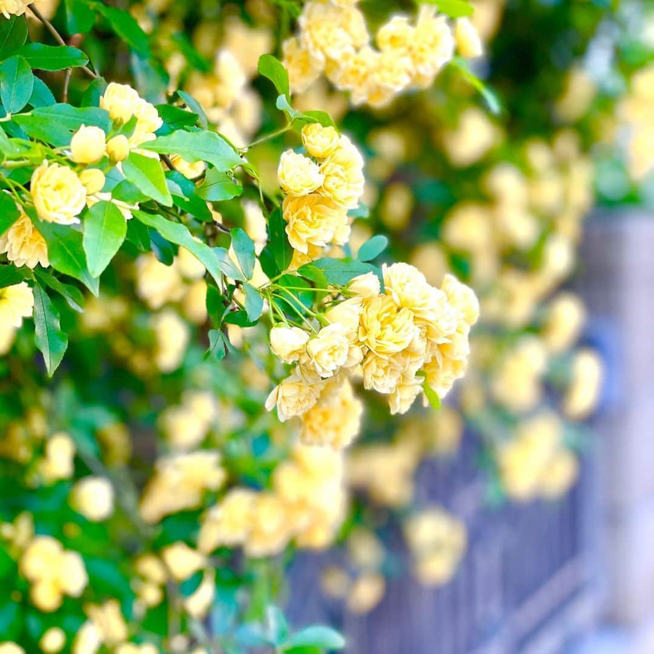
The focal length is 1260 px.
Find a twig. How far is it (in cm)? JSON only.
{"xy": [57, 35], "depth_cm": 53.3}
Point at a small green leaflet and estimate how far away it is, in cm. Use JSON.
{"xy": [193, 246], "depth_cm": 47.0}
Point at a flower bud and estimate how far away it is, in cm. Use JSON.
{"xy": [88, 145], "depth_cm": 44.9}
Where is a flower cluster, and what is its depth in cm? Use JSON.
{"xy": [374, 350], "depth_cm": 50.1}
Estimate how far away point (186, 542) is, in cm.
77.5
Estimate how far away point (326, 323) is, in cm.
51.1
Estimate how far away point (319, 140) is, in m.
0.513
